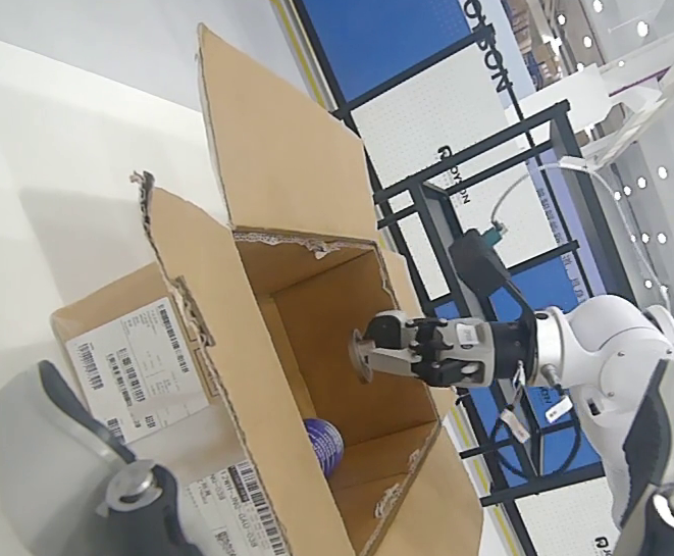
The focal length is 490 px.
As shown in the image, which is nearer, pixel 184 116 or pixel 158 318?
pixel 158 318

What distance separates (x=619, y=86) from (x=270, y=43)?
12.338 feet

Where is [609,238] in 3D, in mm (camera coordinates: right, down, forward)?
(573, -91, 975)

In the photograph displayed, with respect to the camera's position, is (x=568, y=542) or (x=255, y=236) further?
(x=568, y=542)

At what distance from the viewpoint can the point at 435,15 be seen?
10.462ft

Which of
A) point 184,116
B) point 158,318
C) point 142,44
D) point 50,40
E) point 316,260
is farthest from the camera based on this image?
point 142,44

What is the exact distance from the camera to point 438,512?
0.426 meters

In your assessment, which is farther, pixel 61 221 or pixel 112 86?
pixel 112 86

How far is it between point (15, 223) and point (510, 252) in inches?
121.14

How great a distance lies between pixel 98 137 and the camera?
1.638 feet

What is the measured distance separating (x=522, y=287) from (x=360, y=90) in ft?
5.548

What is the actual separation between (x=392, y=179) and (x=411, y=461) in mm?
3092

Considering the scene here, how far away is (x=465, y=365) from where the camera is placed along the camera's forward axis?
42.8cm

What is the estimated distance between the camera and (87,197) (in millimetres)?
456

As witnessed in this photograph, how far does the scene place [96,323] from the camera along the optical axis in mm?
351

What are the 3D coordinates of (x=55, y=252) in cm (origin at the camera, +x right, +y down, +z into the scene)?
(-21.0, -1.8, 40.4)

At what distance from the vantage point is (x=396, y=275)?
617mm

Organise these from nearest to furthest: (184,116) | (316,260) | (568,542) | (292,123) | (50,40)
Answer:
(292,123)
(316,260)
(184,116)
(50,40)
(568,542)

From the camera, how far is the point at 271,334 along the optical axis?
0.604 metres

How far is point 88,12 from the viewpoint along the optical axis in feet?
5.613

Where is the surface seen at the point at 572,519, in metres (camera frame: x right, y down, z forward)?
(1.675, 1.726, 3.099)

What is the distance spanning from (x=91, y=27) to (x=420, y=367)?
174.1 centimetres

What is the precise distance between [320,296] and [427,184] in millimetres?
647
